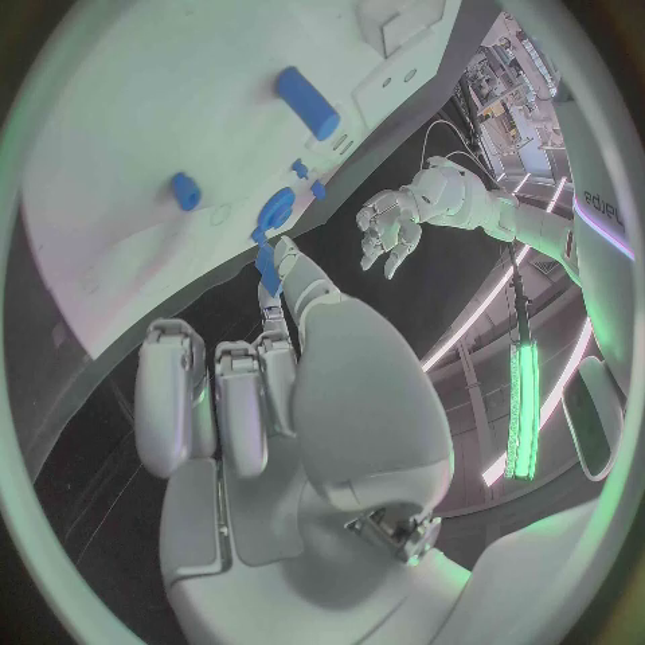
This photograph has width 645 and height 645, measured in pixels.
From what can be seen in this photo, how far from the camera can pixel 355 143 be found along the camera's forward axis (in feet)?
0.741

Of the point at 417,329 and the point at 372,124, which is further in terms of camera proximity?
the point at 417,329

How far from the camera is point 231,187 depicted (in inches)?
4.49

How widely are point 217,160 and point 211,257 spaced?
0.132 metres

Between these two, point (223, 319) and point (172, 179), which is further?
point (223, 319)

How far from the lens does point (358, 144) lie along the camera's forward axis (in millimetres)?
245

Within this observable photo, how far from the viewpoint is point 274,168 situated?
14.9cm

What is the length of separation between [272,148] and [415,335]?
1266 millimetres

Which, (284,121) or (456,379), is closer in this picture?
(284,121)

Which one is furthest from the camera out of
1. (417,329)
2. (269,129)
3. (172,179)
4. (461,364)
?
(461,364)

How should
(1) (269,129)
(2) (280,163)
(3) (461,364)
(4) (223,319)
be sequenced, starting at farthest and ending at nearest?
(3) (461,364) > (4) (223,319) > (2) (280,163) > (1) (269,129)

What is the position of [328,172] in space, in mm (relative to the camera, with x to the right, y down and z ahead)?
(21, -212, 281)

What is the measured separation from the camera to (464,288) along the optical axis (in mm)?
1055

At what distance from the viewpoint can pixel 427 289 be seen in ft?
3.453

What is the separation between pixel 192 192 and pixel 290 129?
0.098m

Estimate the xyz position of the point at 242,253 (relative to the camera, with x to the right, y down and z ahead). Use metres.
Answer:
(-0.125, -0.093, 0.285)

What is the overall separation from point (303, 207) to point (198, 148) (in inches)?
12.04

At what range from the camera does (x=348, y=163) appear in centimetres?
31.3

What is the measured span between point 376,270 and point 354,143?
84.6cm

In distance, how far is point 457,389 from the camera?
7.223 ft

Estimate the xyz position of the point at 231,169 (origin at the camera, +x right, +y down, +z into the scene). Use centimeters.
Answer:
(-5.8, -8.3, 9.9)

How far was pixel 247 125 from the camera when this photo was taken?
0.077 metres

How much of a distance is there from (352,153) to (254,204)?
0.217 m
